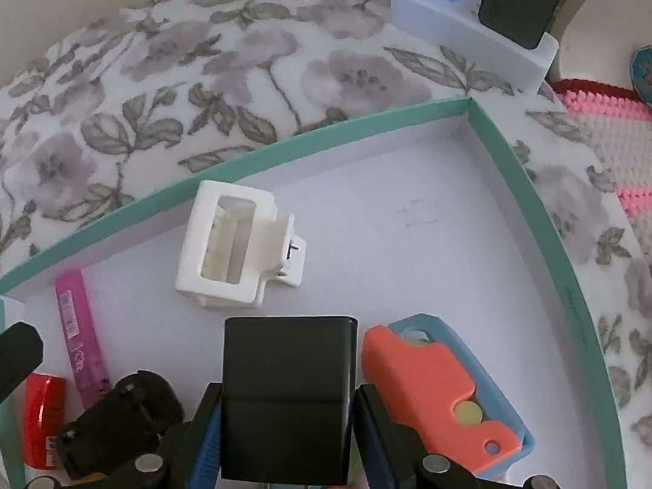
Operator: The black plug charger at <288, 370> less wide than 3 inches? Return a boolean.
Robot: True
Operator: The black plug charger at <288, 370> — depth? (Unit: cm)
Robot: Around 11 centimeters.
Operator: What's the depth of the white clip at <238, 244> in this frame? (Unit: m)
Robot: I'd say 0.15 meters.
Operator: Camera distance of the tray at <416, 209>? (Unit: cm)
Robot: I'd estimate 17 centimeters.
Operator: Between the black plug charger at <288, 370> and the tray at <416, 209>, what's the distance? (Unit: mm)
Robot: Estimated: 109 millimeters.
